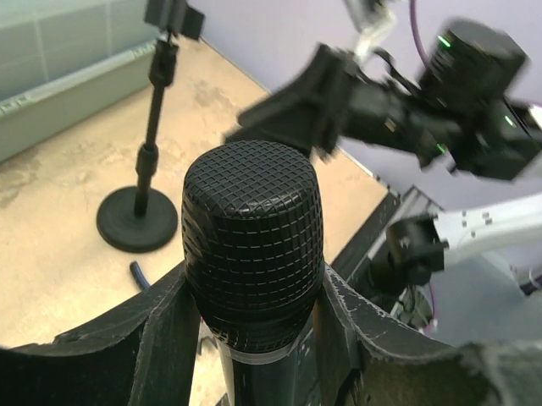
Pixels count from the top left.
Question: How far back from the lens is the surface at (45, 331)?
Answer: I'd estimate 403 millimetres.

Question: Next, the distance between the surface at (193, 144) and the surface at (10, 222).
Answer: Best guess: 304 millimetres.

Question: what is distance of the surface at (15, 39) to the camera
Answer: It's roughly 411 millimetres from the lens.

